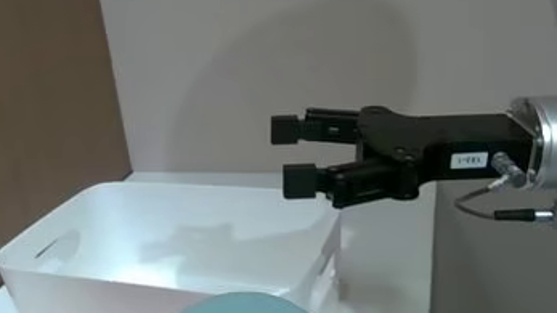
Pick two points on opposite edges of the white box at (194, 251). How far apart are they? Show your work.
Actual size ≈ 32.7 cm
Edges: (14, 301), (338, 213)
Size in the image = √((338 − 14)² + (301 − 213)²) = 336 px
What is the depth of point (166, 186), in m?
0.70
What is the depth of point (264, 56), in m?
0.93
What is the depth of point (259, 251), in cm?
70.1
